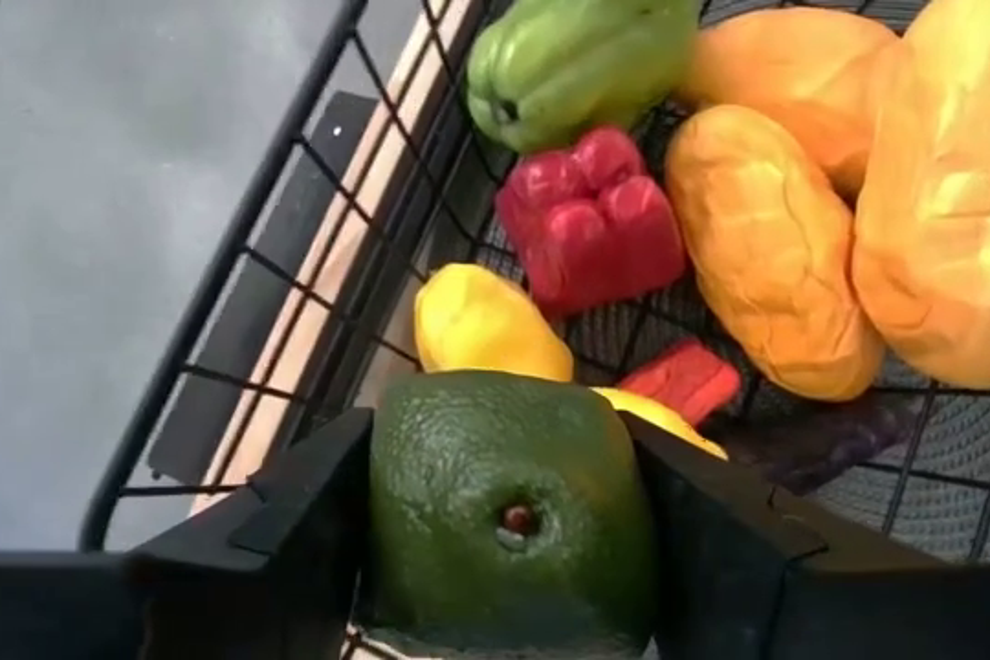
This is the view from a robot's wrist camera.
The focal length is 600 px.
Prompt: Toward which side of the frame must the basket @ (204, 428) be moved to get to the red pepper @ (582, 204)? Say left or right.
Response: right

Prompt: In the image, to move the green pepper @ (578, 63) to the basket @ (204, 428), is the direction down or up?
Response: down

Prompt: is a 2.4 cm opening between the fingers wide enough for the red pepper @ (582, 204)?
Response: no

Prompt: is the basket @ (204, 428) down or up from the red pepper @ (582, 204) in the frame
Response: down

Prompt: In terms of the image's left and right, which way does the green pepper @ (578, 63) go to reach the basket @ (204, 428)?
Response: left

